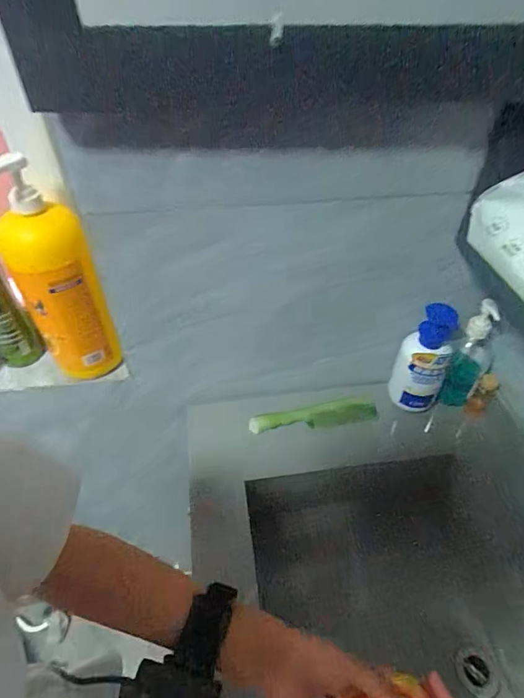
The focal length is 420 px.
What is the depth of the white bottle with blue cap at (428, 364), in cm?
64.8
